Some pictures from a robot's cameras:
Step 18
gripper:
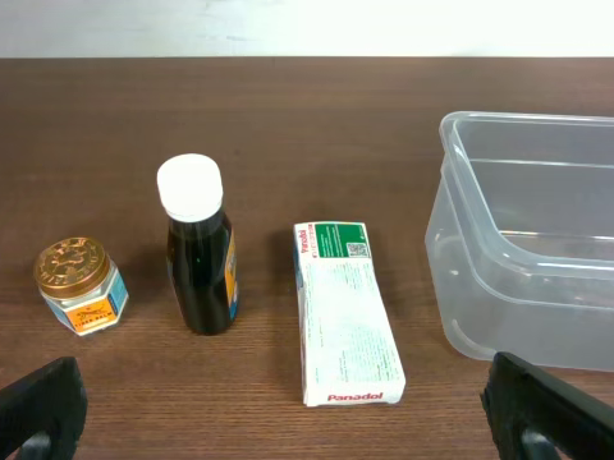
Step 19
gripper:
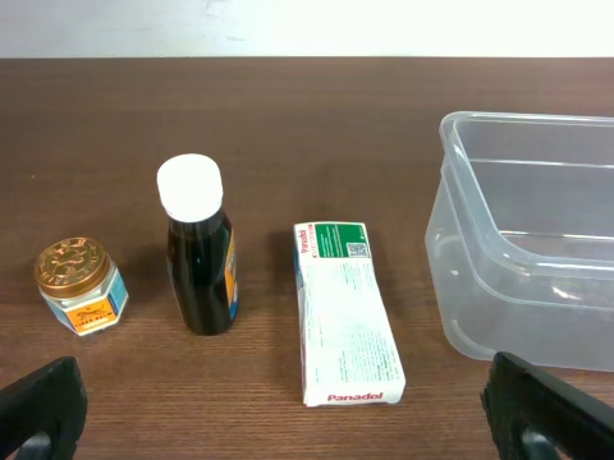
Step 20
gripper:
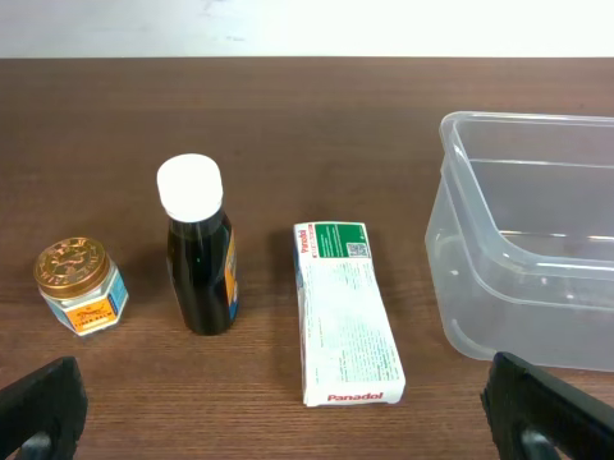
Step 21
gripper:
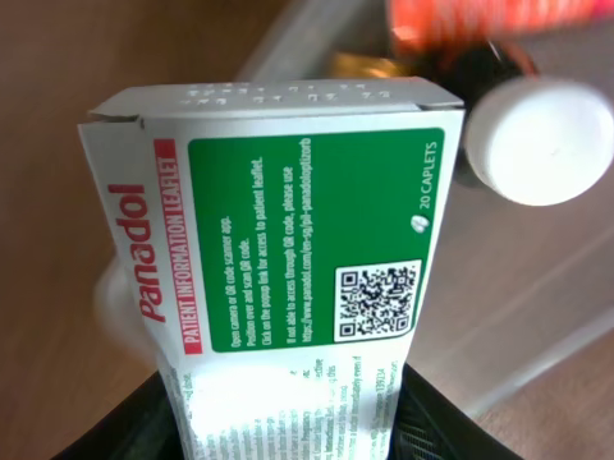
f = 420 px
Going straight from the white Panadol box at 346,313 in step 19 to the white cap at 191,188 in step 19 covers eleven centimetres.
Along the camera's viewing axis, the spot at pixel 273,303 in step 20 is twenty-eight centimetres out.
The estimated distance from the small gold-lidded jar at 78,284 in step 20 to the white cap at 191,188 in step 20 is nine centimetres.
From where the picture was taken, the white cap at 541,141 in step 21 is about ten centimetres away.
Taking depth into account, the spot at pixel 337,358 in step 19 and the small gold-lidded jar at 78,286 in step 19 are fifteen centimetres apart.
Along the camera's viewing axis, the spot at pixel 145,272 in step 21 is six centimetres out.
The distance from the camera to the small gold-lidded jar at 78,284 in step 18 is twenty-two centimetres.
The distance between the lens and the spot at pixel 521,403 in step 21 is twenty-six centimetres.
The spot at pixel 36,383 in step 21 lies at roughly thirty-one centimetres from the camera.
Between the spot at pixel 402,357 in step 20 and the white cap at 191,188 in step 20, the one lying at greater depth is the spot at pixel 402,357 in step 20.
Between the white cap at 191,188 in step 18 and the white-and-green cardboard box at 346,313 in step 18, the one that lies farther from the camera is the white-and-green cardboard box.
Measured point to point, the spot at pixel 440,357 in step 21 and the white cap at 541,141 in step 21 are nineteen centimetres apart.
